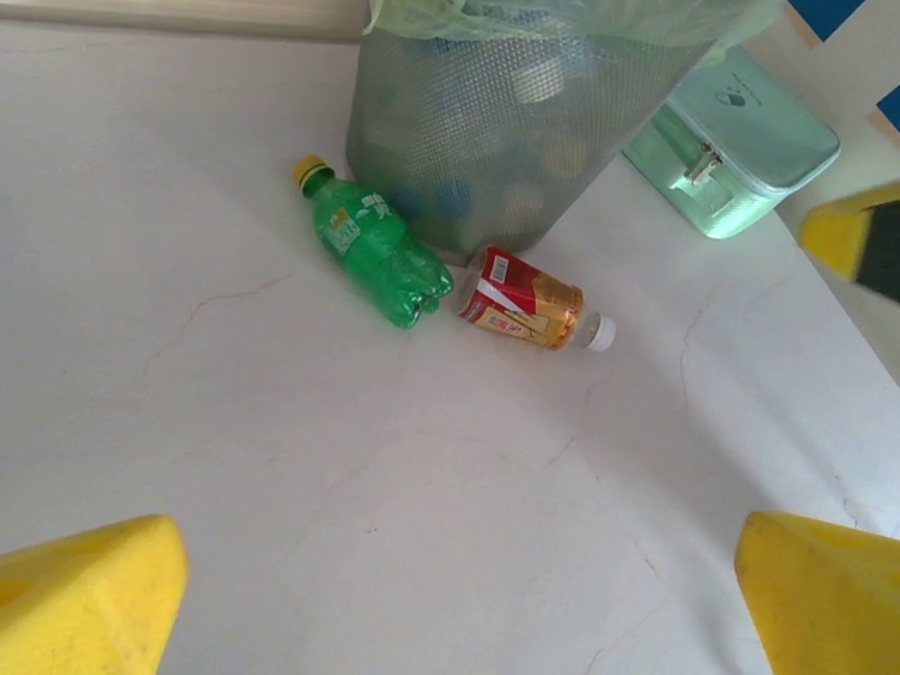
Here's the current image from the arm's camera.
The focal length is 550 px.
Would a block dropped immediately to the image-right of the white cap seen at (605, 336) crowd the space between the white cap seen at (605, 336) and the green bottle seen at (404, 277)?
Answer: No
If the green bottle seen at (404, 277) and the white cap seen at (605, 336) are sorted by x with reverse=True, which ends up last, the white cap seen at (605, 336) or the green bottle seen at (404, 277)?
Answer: The green bottle
